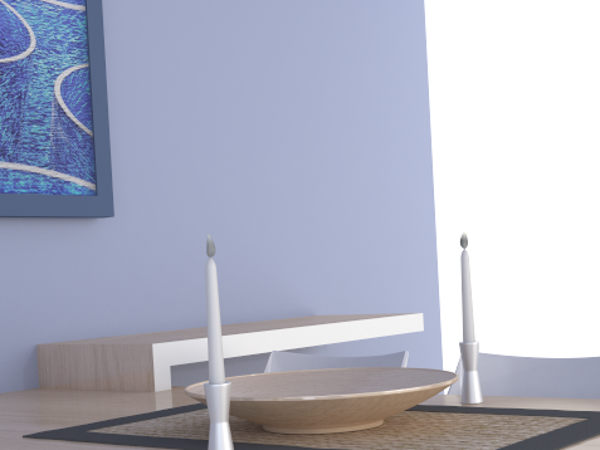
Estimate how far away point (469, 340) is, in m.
2.24
